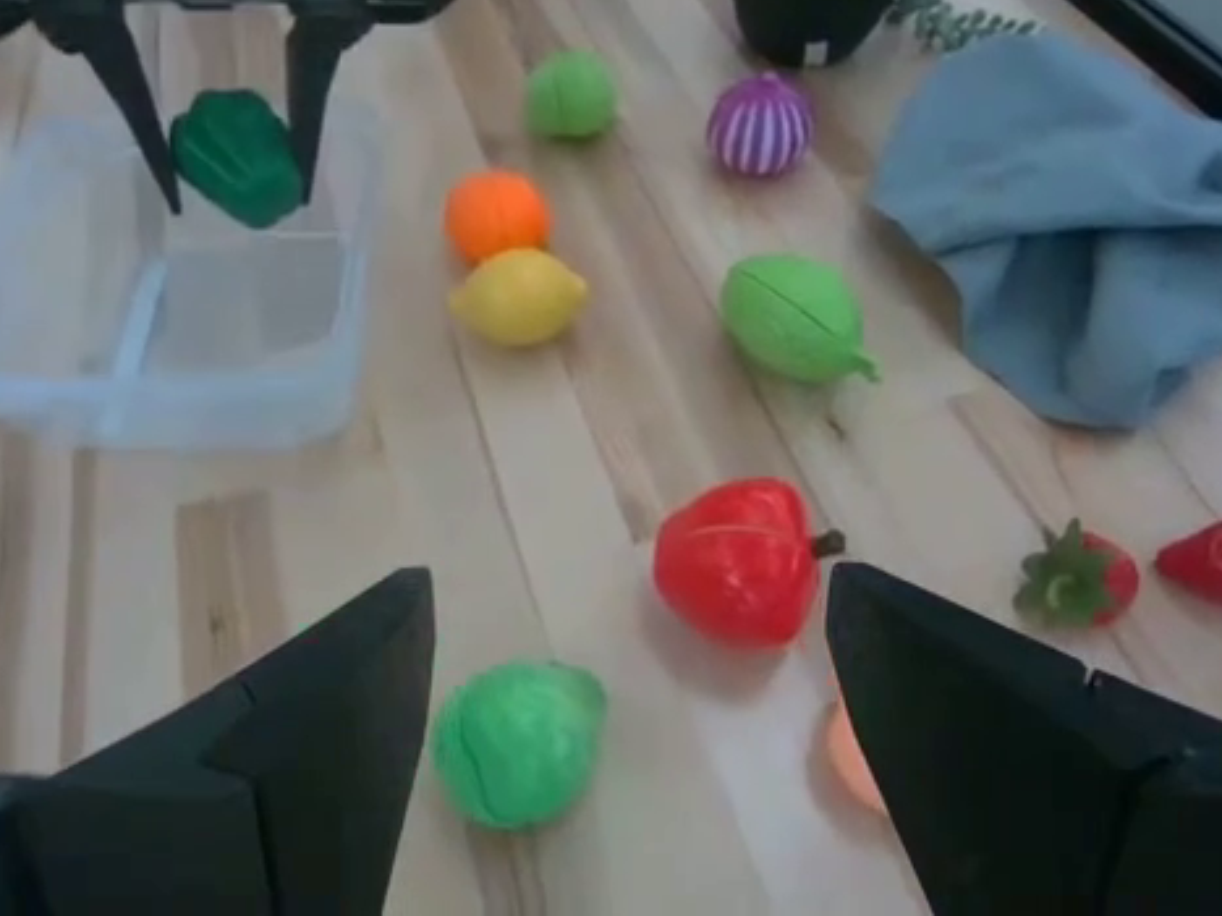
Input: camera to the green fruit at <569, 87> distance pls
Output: 0.46 m.
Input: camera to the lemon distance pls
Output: 0.37 m.
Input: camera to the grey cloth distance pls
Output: 0.36 m.
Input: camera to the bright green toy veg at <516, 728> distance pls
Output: 0.26 m.
